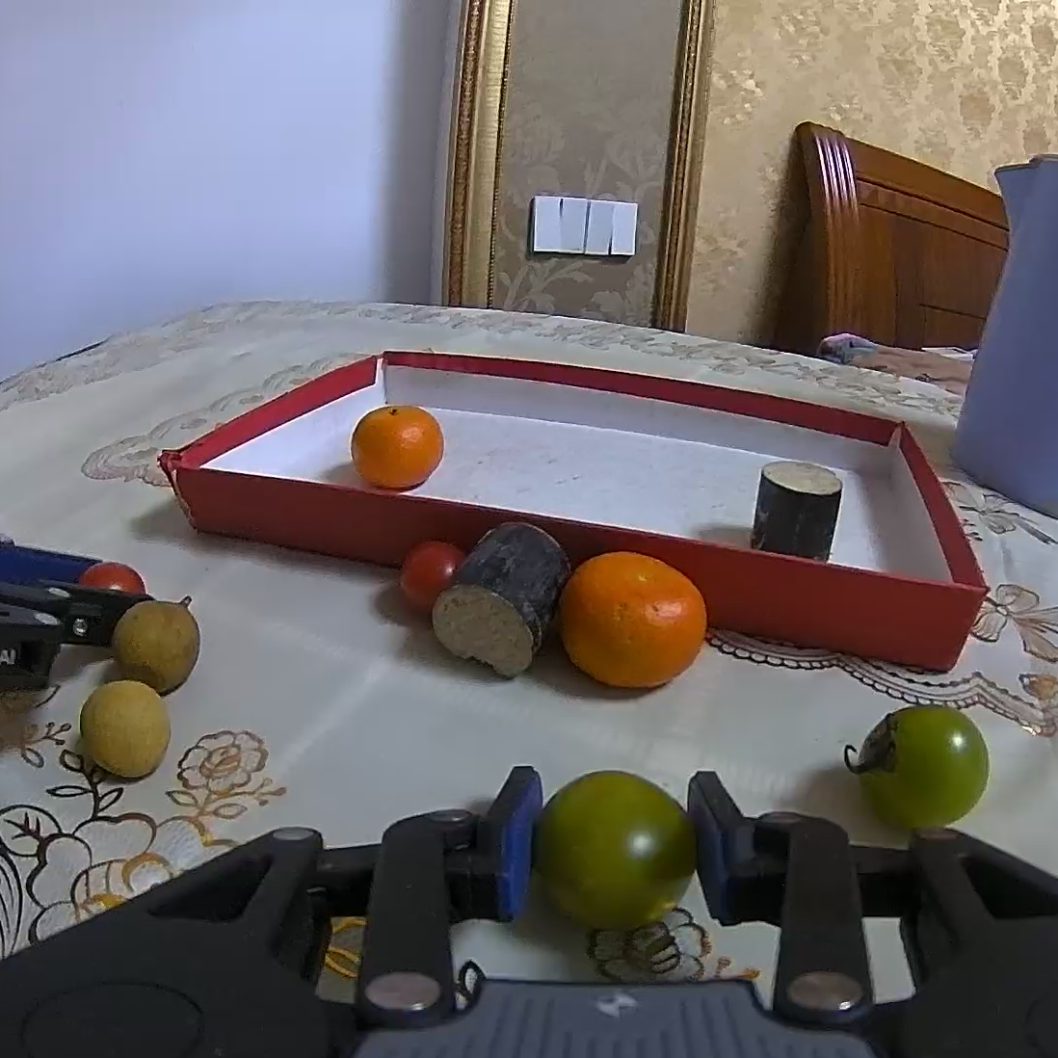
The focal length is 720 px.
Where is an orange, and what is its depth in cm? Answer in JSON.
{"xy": [631, 615], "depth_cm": 20.3}
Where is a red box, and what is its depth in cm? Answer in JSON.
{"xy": [621, 462], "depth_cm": 36.1}
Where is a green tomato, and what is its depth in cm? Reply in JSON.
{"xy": [615, 854], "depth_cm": 11.8}
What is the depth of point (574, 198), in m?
0.972
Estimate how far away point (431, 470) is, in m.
0.323
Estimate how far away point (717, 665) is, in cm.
22.9
